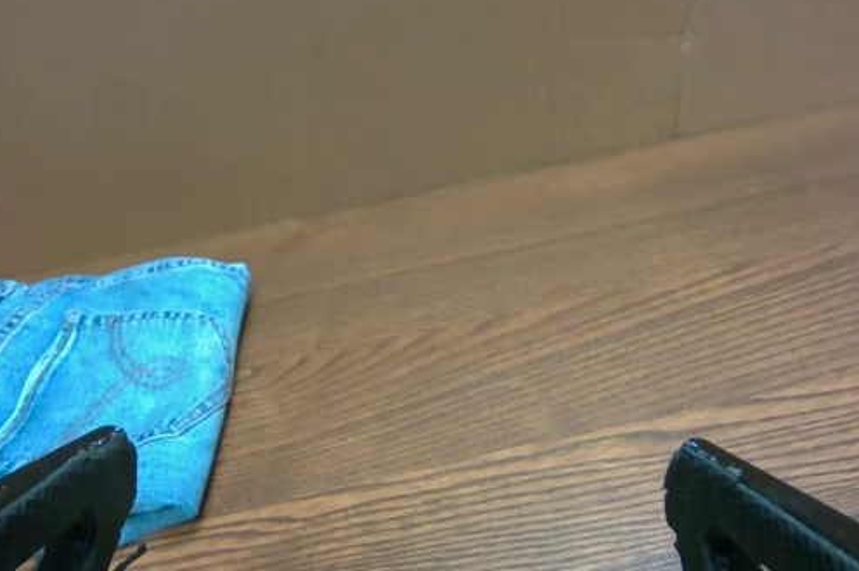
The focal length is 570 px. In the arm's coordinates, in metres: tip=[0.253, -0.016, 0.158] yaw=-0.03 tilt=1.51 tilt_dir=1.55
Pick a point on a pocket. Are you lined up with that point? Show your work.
Pocket: at (132, 372)
Where the gripper would land, going straight down: below the image
Error right in the image ≈ -0.196 m
Error up in the image ≈ 0.207 m
Image right, in the arm's axes = (cos(yaw), sin(yaw)) = (cos(-0.03), sin(-0.03)) = (1.000, -0.030)
Image up, in the arm's axes = (-sin(yaw), cos(yaw)) = (0.030, 1.000)
Move = error right * image right + error up * image up = -0.196 * (1.000, -0.030) + 0.207 * (0.030, 1.000) = (-0.190, 0.213) m
New position = tip + move = (0.253, -0.016) + (-0.190, 0.213) = (0.063, 0.197) m
Length of the move = sqrt((-0.190)^2 + 0.213^2) = 0.285 m
Lined up (within 0.02 m)? 0.285 >= 0.02, so no
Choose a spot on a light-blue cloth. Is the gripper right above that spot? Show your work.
Light-blue cloth: at (25, 364)
Where the gripper would land, going straight down: below the image
Error right in the image ≈ -0.274 m
Error up in the image ≈ 0.218 m
Image right, in the arm's axes = (cos(yaw), sin(yaw)) = (cos(-0.03), sin(-0.03)) = (1.000, -0.030)
Image up, in the arm's axes = (-sin(yaw), cos(yaw)) = (0.030, 1.000)
Move = error right * image right + error up * image up = -0.274 * (1.000, -0.030) + 0.218 * (0.030, 1.000) = (-0.267, 0.226) m
New position = tip + move = (0.253, -0.016) + (-0.267, 0.226) = (-0.014, 0.210) m
Length of the move = sqrt((-0.267)^2 + 0.226^2) = 0.350 m
Lined up (within 0.02 m)? 0.350 >= 0.02, so no
